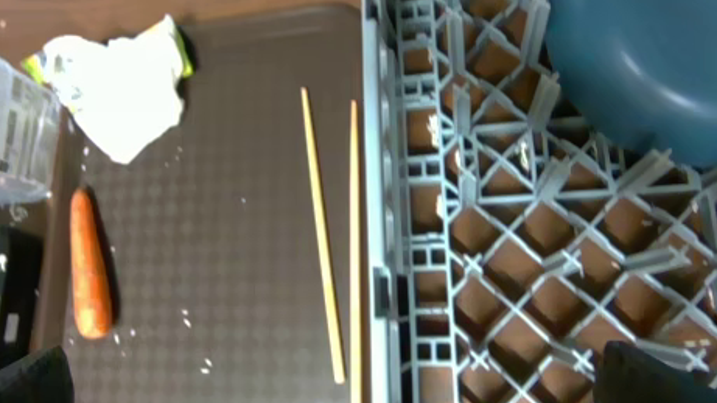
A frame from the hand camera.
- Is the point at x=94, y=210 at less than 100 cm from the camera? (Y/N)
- Y.
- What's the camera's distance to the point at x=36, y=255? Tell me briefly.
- Depth: 45.1 cm.
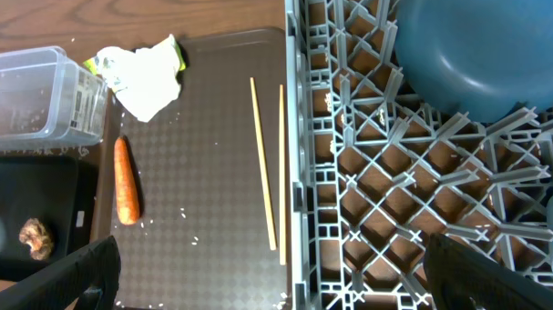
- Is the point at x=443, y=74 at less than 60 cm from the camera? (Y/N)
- Y.
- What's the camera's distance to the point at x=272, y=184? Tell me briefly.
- Depth: 39.3 cm.
